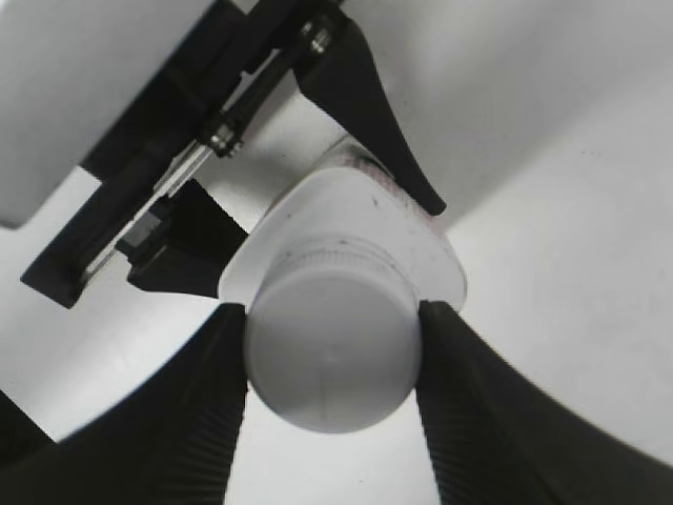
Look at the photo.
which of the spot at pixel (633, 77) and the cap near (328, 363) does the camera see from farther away The spot at pixel (633, 77) lies farther out.
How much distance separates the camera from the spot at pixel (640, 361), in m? I'd say 0.227 metres.
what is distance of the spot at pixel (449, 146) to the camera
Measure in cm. 22.1 centimetres from the camera.
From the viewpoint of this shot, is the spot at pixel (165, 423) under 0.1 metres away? yes
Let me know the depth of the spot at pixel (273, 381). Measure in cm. Somewhere near 11.0 centimetres.
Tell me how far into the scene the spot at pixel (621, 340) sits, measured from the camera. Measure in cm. Roughly 22.6 centimetres.
